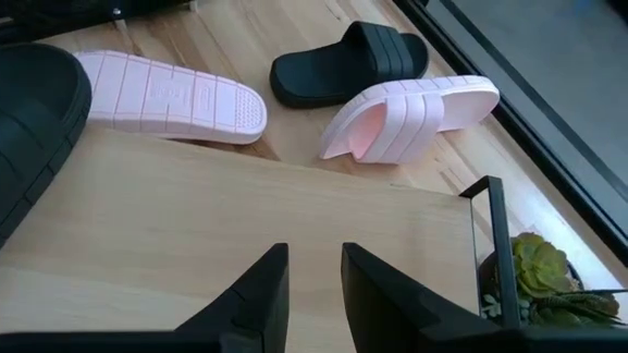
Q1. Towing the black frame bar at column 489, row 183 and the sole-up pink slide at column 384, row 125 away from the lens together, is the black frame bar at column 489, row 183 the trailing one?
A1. Yes

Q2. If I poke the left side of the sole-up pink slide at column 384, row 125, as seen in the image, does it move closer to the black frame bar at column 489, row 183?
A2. Yes

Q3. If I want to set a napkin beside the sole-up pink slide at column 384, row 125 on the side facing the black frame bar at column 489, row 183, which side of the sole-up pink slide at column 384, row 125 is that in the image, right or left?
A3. Right

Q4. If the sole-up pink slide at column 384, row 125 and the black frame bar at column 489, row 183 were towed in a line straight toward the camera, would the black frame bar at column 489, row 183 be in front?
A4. Yes

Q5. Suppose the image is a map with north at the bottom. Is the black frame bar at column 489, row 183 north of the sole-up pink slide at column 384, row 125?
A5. Yes

